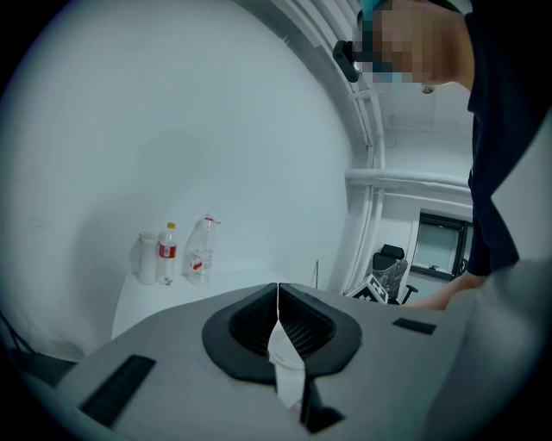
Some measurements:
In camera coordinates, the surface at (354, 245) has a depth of 199.7 cm.
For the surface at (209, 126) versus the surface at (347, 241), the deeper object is the surface at (347, 241).
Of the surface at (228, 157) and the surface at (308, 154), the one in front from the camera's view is the surface at (228, 157).
